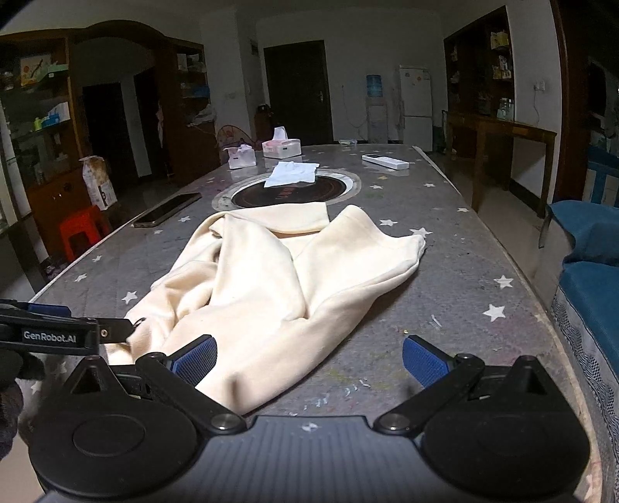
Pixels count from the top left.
### How far is the point at <296, 274> from the point at <214, 142>?
A. 4293 mm
B. 7904 mm
A

### What's the 3D distance the point at <491, 361> to the point at <111, 271>?
A. 474 mm
B. 278 mm
C. 1377 mm
D. 808 mm
A

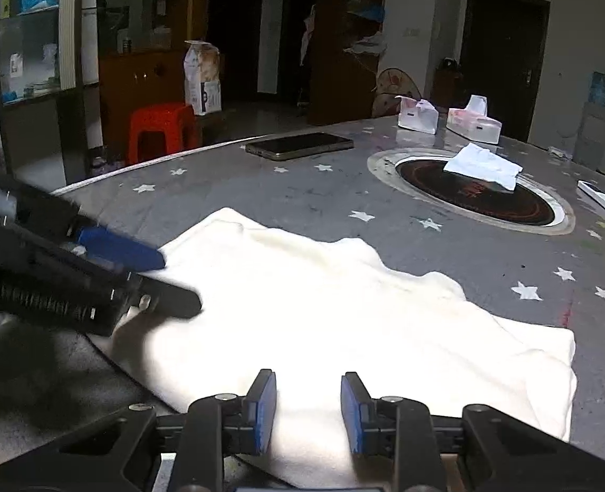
### How far is the point at <30, 267> from the point at <521, 119>?
A. 10515 mm
B. 21936 mm
C. 5040 mm
C

### What's the 3D distance the point at <231, 89> to the point at <364, 406>?
A. 4999 mm
B. 9532 mm
C. 2622 mm
A

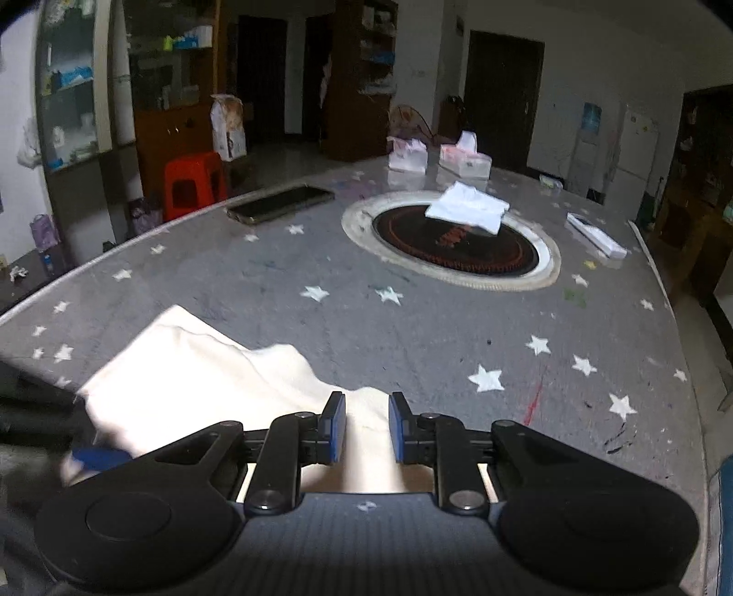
### How far is the point at <336, 74> from the point at <433, 126>?
A. 1342 mm
B. 722 mm
A

### What's the 3D distance the point at <193, 91> to the point at <569, 57>?
A. 4359 mm
B. 2217 mm
A

